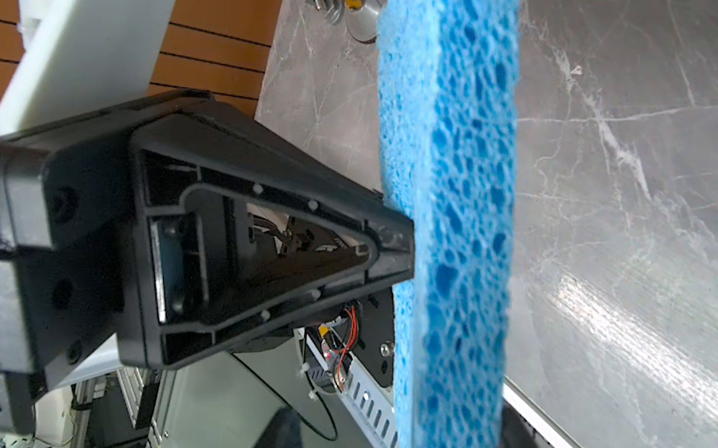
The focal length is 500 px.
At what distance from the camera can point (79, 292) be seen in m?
0.134

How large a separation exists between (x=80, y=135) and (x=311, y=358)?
1.432 feet

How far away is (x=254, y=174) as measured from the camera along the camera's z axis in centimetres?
13.2

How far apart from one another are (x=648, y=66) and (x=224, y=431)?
0.635 m

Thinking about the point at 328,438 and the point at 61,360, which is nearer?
the point at 61,360

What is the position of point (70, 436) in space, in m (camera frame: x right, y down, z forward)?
(-0.637, 0.430, 1.239)

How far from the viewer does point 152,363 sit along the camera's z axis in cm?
15.0

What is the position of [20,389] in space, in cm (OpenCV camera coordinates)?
(-7.8, 3.5, 12.8)

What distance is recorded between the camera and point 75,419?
1.240m

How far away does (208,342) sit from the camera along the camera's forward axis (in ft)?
0.498

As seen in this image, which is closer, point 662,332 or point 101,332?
point 101,332

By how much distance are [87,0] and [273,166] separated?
0.195 feet

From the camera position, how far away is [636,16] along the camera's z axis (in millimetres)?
269

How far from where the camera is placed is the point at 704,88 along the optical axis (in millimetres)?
246

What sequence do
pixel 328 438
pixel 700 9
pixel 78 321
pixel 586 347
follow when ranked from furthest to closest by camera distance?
pixel 328 438 > pixel 586 347 > pixel 700 9 > pixel 78 321

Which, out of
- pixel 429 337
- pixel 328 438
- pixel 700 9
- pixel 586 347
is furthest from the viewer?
pixel 328 438

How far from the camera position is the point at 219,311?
5.98 inches

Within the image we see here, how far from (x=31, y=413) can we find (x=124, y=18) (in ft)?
0.312

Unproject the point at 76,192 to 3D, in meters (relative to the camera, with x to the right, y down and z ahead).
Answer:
(-0.063, -0.008, 0.118)

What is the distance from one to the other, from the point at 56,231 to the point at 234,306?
2.12 inches

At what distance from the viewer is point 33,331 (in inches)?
4.82

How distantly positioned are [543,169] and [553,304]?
0.269 feet
